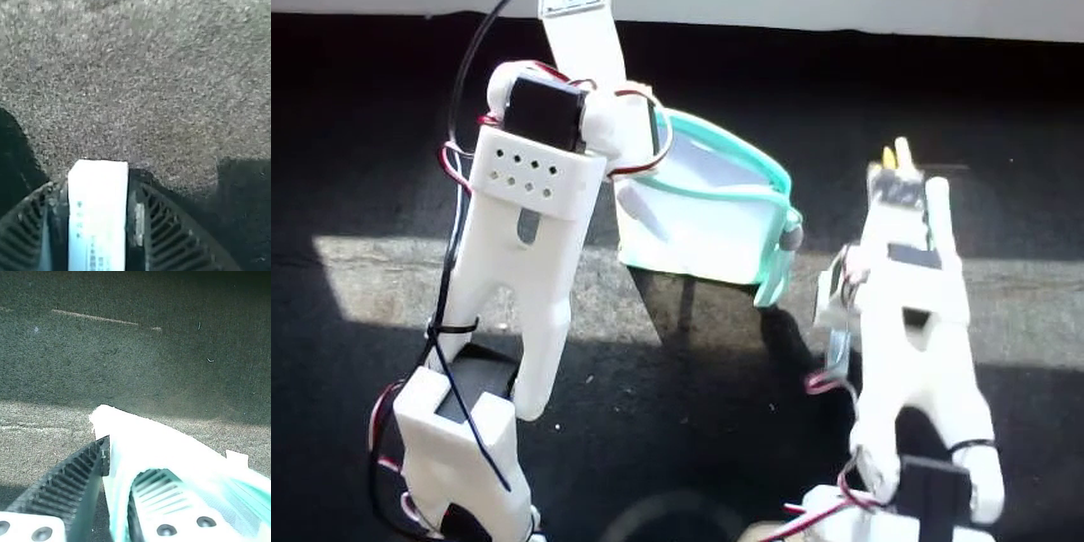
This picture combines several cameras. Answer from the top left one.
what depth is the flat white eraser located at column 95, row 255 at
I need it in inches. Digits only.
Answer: 4.6
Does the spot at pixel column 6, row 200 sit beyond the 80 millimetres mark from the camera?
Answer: Yes.
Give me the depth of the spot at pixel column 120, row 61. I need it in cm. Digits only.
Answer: 13.5
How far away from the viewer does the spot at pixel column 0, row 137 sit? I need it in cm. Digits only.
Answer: 14.2
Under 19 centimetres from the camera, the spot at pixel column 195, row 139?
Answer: Yes.
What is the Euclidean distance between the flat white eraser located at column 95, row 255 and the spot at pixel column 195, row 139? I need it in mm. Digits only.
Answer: 52
